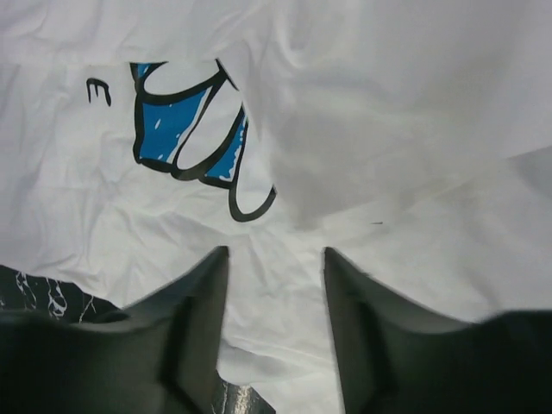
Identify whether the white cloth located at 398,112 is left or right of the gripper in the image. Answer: right
